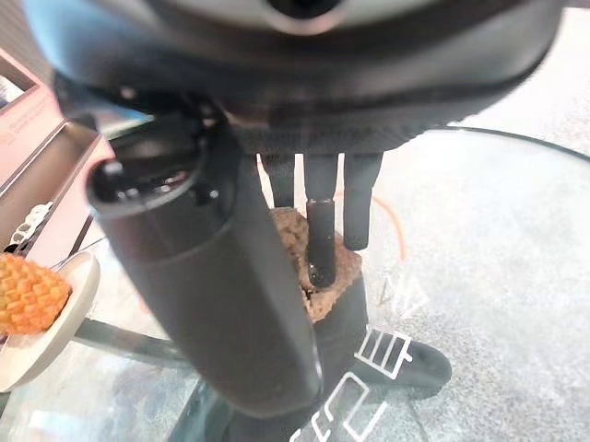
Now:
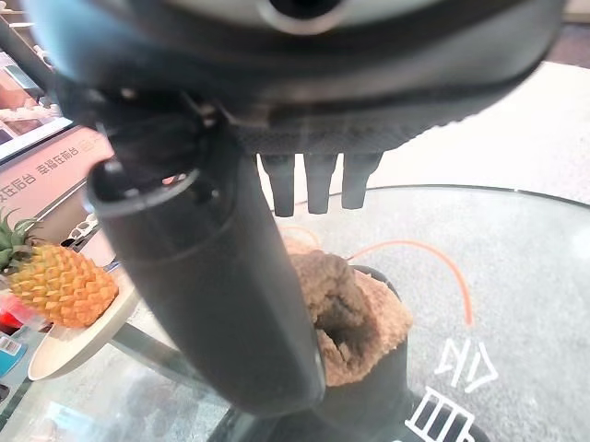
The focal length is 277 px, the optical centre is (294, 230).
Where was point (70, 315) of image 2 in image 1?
[23, 321]
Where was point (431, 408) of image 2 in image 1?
[375, 337]
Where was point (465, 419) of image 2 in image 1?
[403, 341]
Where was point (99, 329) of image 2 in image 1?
[56, 330]
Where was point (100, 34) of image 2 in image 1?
on the gripper
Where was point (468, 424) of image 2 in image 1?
[406, 346]
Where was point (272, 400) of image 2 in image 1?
on the gripper
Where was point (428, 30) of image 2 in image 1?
on the gripper
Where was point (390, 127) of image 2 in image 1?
on the gripper
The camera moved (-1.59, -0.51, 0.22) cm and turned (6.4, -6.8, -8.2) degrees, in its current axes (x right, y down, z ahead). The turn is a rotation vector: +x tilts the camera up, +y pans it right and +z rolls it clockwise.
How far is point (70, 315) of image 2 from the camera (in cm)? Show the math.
In image 1: (23, 321)
Lens distortion: small
With the camera's turn undone = (23, 321) rotated by (-6.4, 6.8, 8.2) degrees = (62, 310)
Shift in x = 62 - 70 = -8 px, too small to triangulate
Depth ~ 35.6 cm
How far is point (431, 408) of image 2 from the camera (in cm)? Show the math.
In image 1: (375, 337)
Lens distortion: small
With the camera's turn undone = (375, 337) rotated by (-6.4, 6.8, 8.2) degrees = (397, 394)
Shift in x = 397 - 431 = -34 px
Pixels from centre = 397 - 294 = 103 px
Depth = (focal length * move right - pixels from centre * move ahead) / shift = (277 * (-1.59) - 103 * 0.22) / (-34) = (-440.43 - 22.66) / (-34) = -463.09 / (-34) = 13.6 cm
